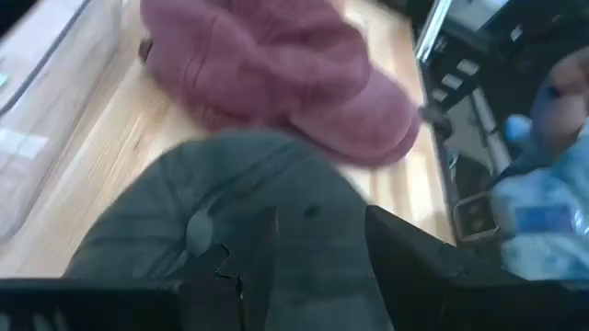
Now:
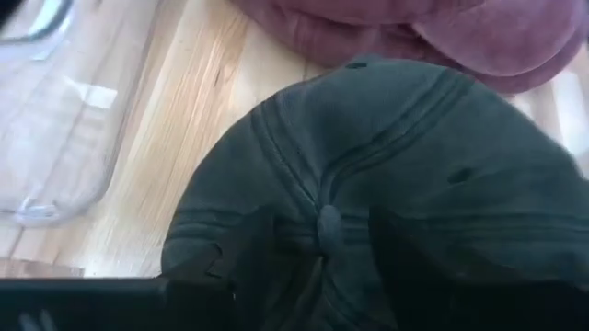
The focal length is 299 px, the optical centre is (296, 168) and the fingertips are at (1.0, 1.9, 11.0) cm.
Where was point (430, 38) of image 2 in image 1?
[303, 127]
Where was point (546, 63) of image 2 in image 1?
[392, 149]
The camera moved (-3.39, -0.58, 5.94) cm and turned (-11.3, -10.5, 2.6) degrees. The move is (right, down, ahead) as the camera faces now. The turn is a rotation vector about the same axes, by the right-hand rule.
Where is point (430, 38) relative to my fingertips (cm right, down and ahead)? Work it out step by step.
In image 1: (303, 127)
Lens distortion: small
Corrected for the turn = (303, 127) rotated by (11.3, 10.5, -2.6) degrees = (357, 61)
Disparity in x = 357 − 430 = -73 px
Pixels from centre = 357 − 296 = 61 px
Depth = (focal length × move right − pixels from centre × move ahead) / disparity = (299 × (-3.39) − 61 × 5.94) / (-73) = (-1013.61 − 362.34) / (-73) = -1375.95 / (-73) = 18.8 cm
Right of the camera = (x − centre x) × depth / focal length = (430 − 296) × 18.8 / 299 = 8.4 cm
Down from the camera = (y − centre y) × depth / focal length = (38 − 168) × 18.8 / 299 = -8.2 cm
From the fingertips = (right, down, depth) − fingertips = (8.4, -8.2, 18.8) − (1.0, 1.9, 11.0) = (7.4, -10.1, 7.8) cm
Between the fingers? no
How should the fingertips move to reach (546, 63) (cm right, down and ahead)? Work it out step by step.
In image 1: (392, 149)
Lens distortion: small
Corrected for the turn = (392, 149) rotated by (11.3, 10.5, -2.6) degrees = (459, 78)
Disparity in x = 459 − 546 = -87 px
Pixels from centre = 459 − 296 = 163 px
Depth = (focal length × move right − pixels from centre × move ahead) / disparity = (299 × (-3.39) − 163 × 5.94) / (-87) = (-1013.61 − 968.22) / (-87) = -1981.83 / (-87) = 22.8 cm
Right of the camera ≈ 19.3 cm
Down from the camera ≈ -8.1 cm
From the fingertips = (right, down, depth) − fingertips = (19.3, -8.1, 22.8) − (1.0, 1.9, 11.0) = (18.3, -10.0, 11.8) cm
Between the fingers? no
